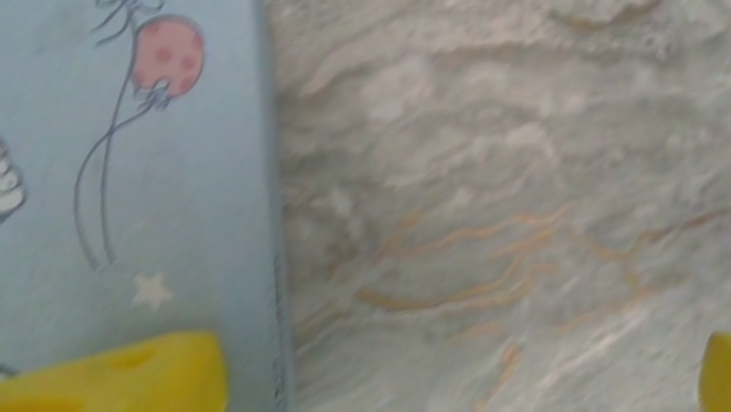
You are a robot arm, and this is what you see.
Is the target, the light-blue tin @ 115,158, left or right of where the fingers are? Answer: left
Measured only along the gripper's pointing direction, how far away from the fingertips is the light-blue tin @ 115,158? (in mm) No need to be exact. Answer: 25 millimeters
